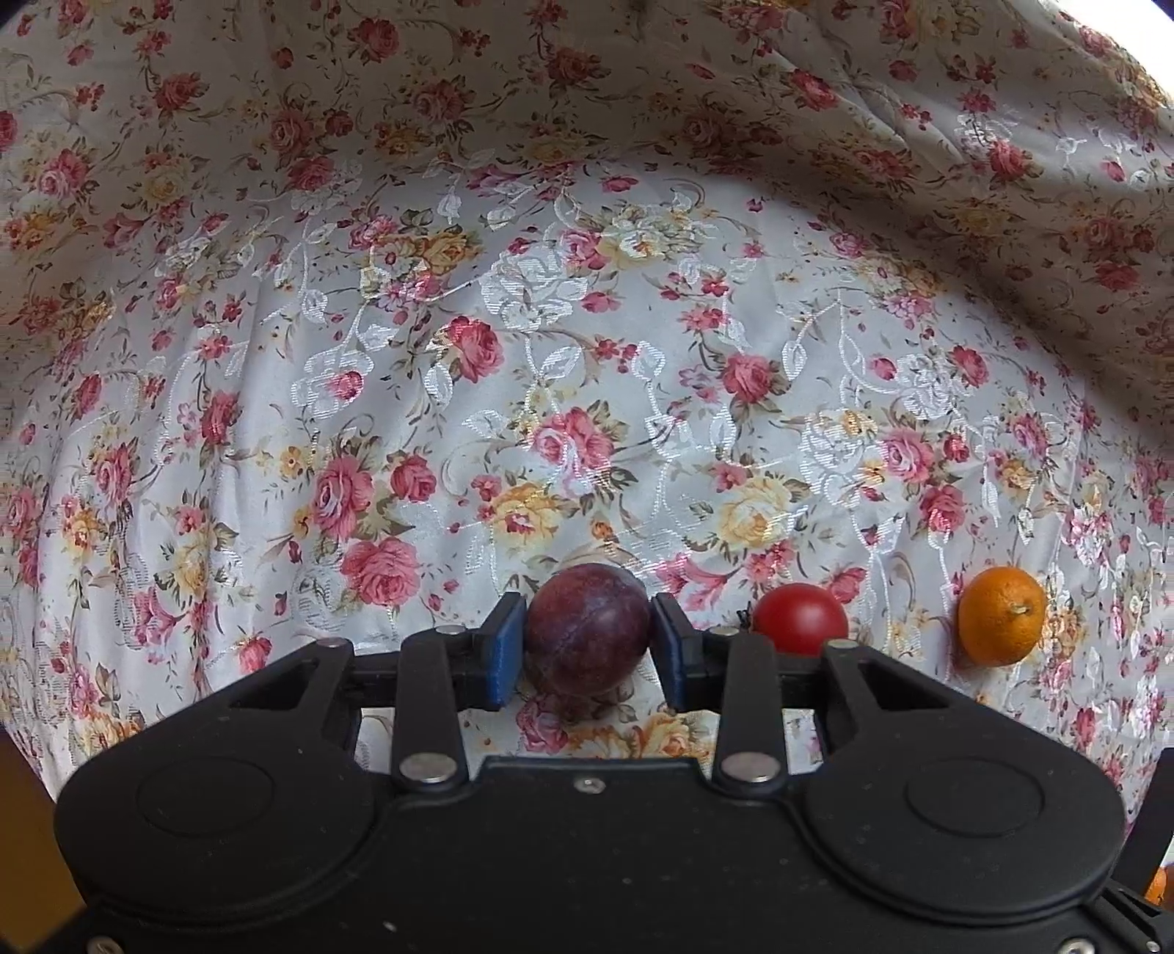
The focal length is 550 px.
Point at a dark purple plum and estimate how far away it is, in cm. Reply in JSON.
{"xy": [587, 635], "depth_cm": 12.9}
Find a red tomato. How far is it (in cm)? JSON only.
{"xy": [800, 621], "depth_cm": 16.0}
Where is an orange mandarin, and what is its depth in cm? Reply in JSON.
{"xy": [1001, 617], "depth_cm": 16.2}
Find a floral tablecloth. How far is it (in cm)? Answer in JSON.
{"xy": [513, 331], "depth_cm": 20.8}
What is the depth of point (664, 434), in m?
0.198
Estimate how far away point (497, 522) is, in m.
0.184
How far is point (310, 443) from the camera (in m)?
0.187
